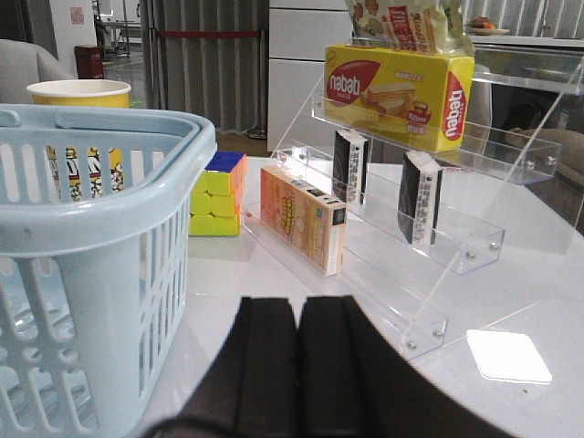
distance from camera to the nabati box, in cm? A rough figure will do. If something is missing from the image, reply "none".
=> The nabati box sits about 47 cm away.
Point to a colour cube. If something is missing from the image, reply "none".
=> (217, 193)
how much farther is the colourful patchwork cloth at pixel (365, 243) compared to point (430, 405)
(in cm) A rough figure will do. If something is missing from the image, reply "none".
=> none
